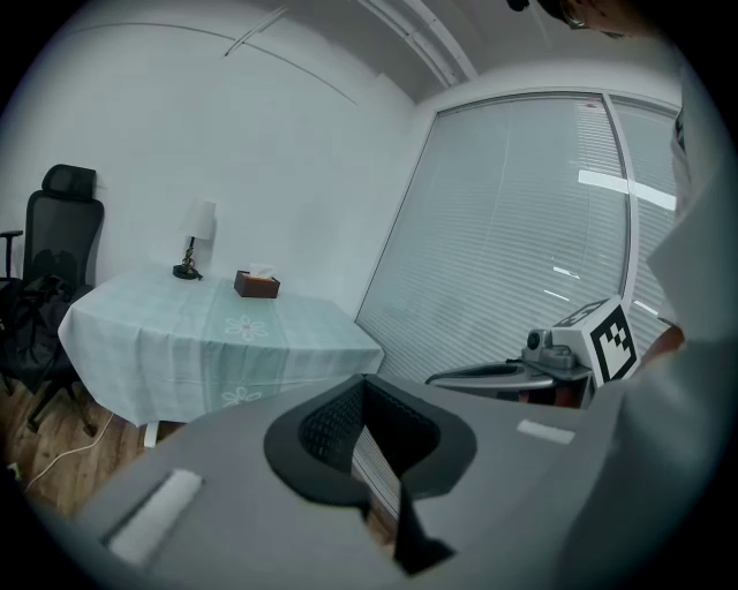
How far apart, point to point, are the spot at pixel <460, 169> and the box at <256, 284> in inches? Just the number. (Use "not visible" if it's out of view.) 47.8
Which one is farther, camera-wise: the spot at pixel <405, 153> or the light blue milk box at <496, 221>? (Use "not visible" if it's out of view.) not visible
